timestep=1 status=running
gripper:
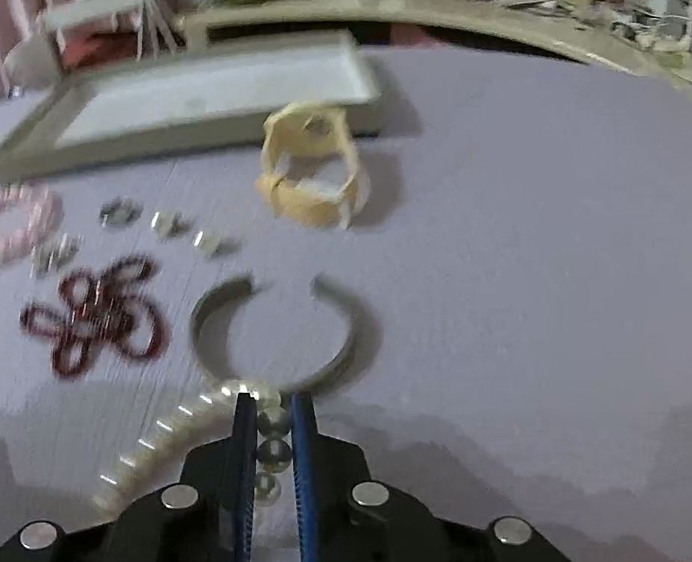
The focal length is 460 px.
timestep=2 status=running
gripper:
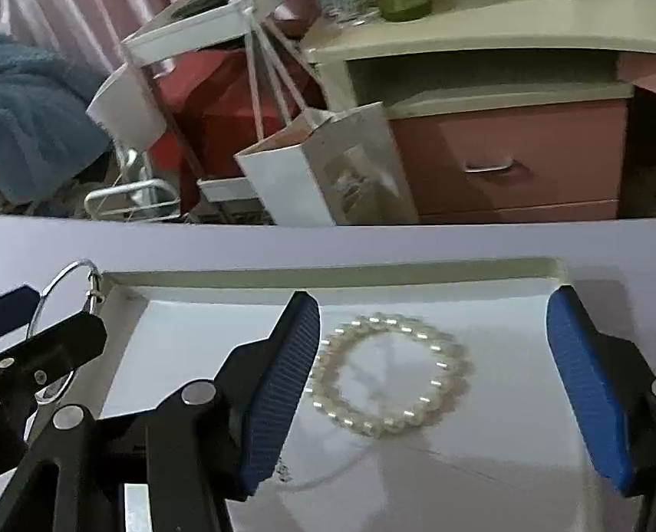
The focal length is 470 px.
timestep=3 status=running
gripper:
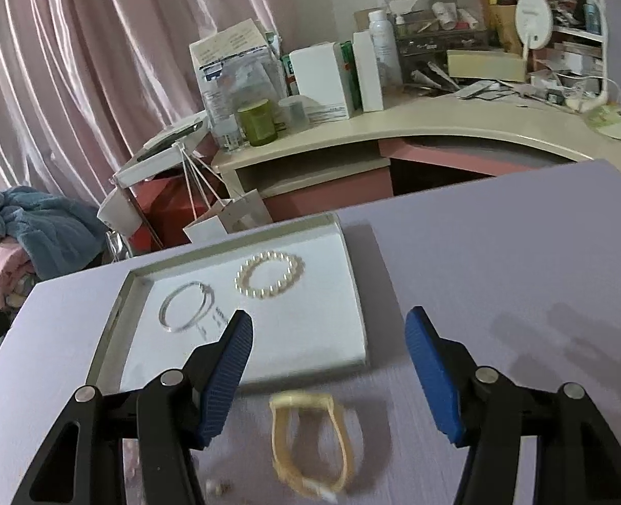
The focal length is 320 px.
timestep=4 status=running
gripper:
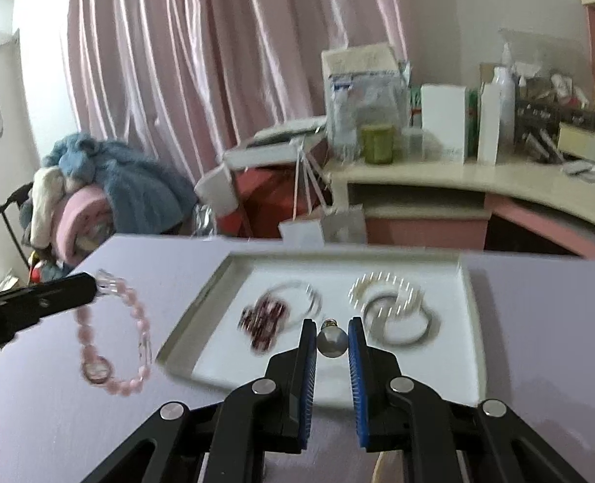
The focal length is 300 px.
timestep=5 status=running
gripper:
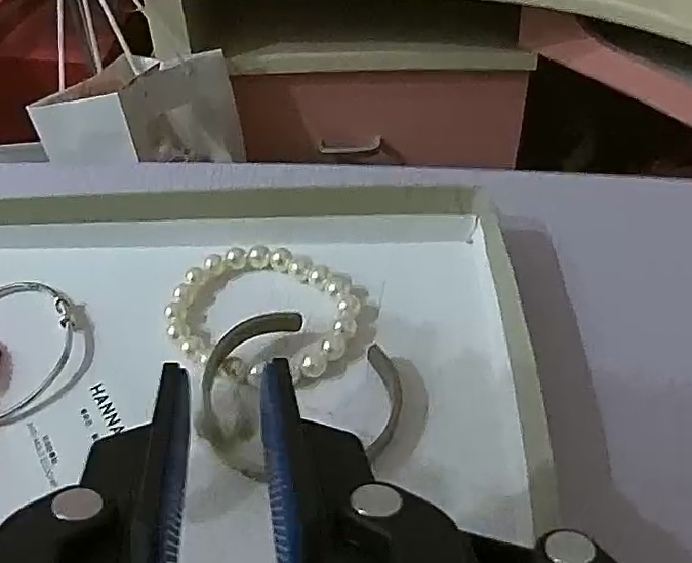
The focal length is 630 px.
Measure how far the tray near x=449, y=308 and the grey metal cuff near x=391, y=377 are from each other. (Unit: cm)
3.9cm
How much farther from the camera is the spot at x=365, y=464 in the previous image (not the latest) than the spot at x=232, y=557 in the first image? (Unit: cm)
10.8cm
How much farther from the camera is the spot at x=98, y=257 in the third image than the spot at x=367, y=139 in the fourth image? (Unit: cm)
44.5cm
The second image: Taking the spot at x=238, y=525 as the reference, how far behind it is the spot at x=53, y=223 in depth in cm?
24.9cm
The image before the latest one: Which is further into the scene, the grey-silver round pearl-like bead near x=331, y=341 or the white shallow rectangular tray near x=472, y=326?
The white shallow rectangular tray
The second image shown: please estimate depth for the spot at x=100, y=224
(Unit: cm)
41.1cm
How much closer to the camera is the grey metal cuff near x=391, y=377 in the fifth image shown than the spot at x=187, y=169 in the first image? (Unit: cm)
5.8cm
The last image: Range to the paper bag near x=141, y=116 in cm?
53.3cm
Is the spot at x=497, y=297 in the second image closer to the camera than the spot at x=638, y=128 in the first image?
Yes
